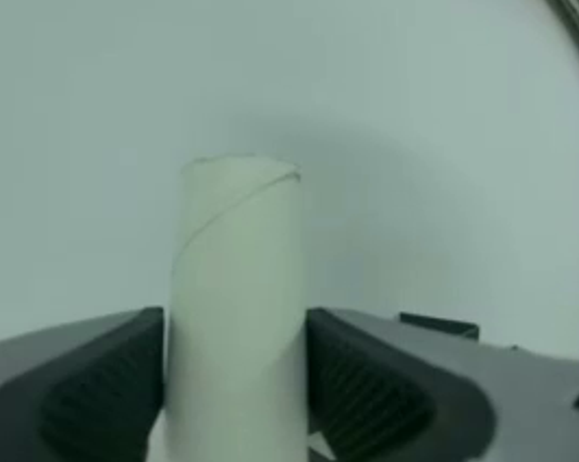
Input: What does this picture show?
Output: It shows a pale tube with a diagonal seam between my gripper's dark pads, against a plain light surface.
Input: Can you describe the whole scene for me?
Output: A pale, whitish tube with a slanting seam stands out between the two dark, ridged pads of my gripper. Behind it is a plain, light grey-green surface with a soft shadow. A dark edge shows in the top right corner.
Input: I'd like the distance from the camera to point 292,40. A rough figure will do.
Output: 0.29 m
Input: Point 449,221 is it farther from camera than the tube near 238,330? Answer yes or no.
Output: Yes
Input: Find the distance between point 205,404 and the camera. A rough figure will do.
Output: 0.11 m
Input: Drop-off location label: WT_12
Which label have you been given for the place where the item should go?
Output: The drop-off location label is WT_12.
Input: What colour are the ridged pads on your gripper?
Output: The ridged pads on my gripper are black.
